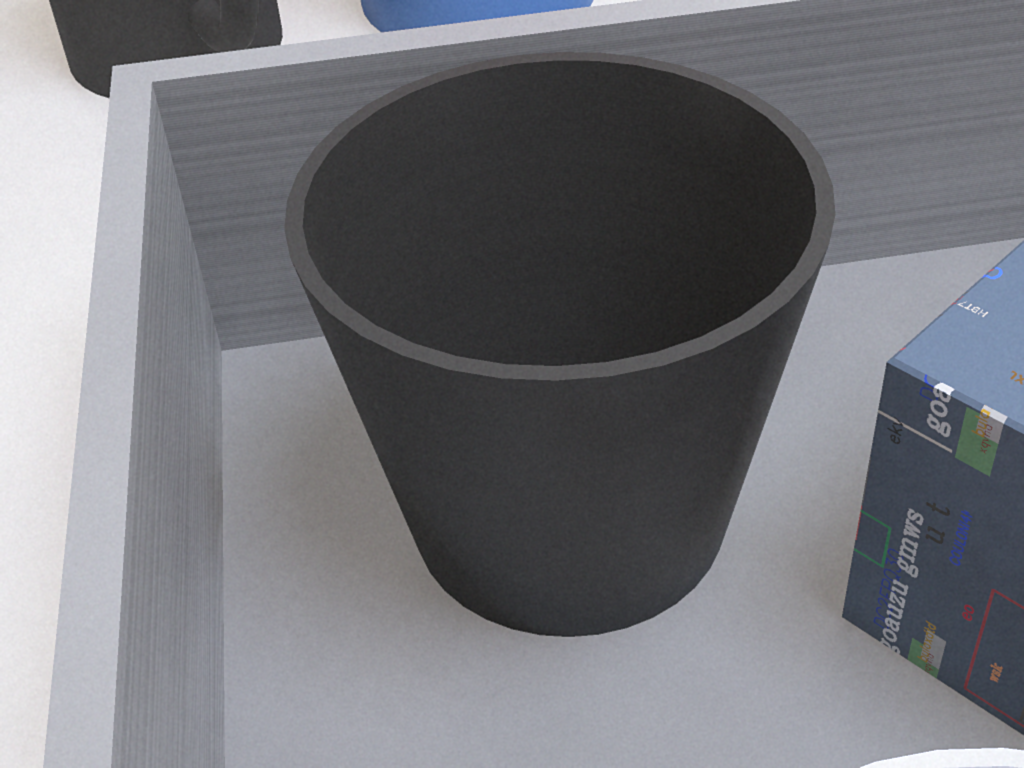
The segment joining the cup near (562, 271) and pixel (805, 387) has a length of 0.06 m.
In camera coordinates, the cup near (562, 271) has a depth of 0.29 m.
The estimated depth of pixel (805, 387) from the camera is 0.31 m.
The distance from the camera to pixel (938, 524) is 0.23 m.
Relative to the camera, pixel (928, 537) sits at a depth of 0.24 m.
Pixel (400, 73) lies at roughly 0.29 m from the camera.
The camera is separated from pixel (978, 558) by 0.23 m.
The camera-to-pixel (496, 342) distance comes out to 0.30 m.
